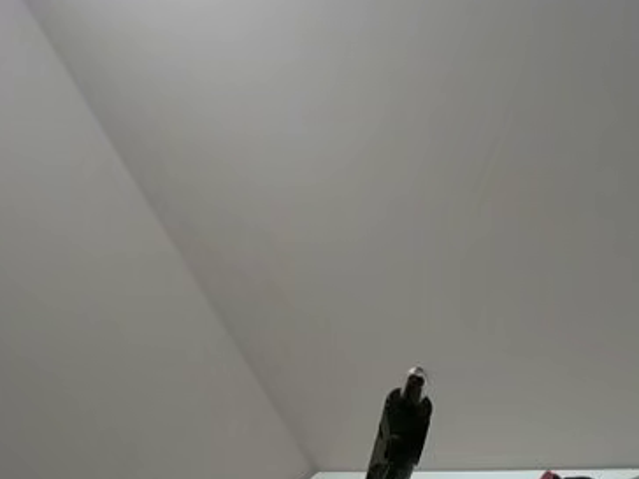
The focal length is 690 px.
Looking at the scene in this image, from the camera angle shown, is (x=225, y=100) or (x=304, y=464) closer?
(x=225, y=100)

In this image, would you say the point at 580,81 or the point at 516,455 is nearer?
the point at 580,81

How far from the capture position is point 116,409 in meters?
0.803

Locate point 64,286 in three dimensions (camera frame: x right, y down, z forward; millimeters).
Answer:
(-278, 54, 798)

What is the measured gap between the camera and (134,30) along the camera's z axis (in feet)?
2.463

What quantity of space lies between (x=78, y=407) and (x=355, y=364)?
1.001ft

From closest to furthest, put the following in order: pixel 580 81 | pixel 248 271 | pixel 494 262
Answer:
pixel 580 81, pixel 494 262, pixel 248 271

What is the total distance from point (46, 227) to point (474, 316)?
48.1 centimetres

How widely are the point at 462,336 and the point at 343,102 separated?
0.241m

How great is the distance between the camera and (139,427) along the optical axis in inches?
32.02

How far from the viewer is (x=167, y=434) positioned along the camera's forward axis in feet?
2.725

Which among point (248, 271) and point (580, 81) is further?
point (248, 271)

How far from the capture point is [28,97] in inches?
32.30

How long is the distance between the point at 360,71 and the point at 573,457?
0.415m

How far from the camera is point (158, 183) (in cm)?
85.8

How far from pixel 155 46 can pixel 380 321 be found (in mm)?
361

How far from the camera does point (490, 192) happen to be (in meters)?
0.557

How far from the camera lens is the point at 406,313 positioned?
67.9cm

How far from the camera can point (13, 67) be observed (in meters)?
0.815

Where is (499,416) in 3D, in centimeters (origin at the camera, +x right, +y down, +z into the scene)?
(18.1, 17.9, 67.0)

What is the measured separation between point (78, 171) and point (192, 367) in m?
0.265

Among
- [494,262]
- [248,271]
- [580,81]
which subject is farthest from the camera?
[248,271]

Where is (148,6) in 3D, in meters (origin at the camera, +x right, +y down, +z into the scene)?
(-0.163, -0.226, 0.719)
